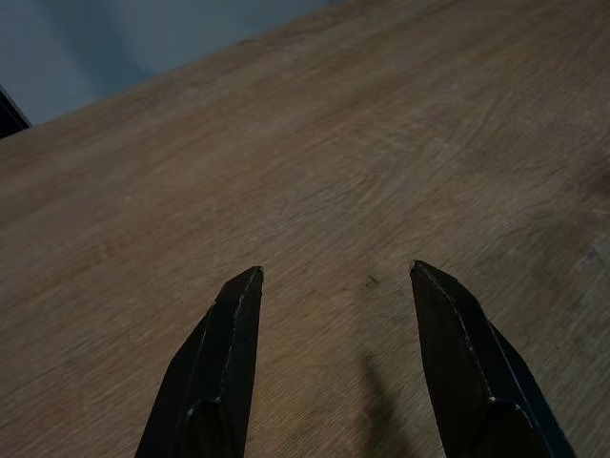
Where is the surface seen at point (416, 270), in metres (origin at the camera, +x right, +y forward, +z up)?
(0.029, 0.103, -0.012)

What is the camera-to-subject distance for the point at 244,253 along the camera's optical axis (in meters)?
0.21

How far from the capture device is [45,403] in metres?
0.17

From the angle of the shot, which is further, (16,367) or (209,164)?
(209,164)

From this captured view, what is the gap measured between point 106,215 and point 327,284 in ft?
0.55

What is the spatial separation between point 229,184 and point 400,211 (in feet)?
0.38

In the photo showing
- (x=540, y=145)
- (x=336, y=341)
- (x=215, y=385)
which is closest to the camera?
(x=215, y=385)

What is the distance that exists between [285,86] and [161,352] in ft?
0.88

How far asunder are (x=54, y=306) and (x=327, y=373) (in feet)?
0.51

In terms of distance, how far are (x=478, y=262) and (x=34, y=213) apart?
29.8cm

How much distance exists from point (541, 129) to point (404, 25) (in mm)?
235

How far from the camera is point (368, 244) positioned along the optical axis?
0.654ft

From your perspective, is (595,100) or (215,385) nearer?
(215,385)

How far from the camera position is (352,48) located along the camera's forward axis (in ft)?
1.30

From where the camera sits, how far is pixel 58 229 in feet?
0.85

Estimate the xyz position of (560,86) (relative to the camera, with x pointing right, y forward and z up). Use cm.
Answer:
(17.8, 27.3, 9.9)

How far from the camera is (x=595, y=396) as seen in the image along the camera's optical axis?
5.16 inches

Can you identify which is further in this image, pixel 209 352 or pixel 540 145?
pixel 540 145

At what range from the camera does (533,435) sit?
61 mm

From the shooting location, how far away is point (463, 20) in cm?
39.4

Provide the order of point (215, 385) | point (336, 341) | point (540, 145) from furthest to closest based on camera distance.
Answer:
point (540, 145), point (336, 341), point (215, 385)

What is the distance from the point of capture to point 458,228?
0.643 feet

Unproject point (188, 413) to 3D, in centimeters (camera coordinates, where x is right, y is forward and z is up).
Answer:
(-1.9, 6.2, -3.0)
